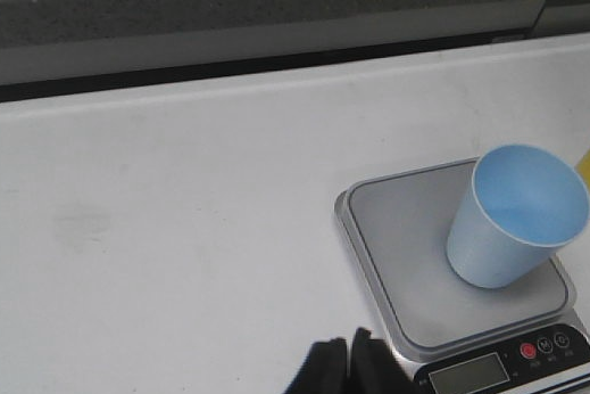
In the camera image, is the cup up or down from the scale at (495, 355)?
A) down
B) up

B) up

Is the cup less than 3 cm wide from edge to edge?
A) Yes
B) No

B) No

To place the cup at the horizontal centre of the image, should we move it left or right?
A) right
B) left

B) left

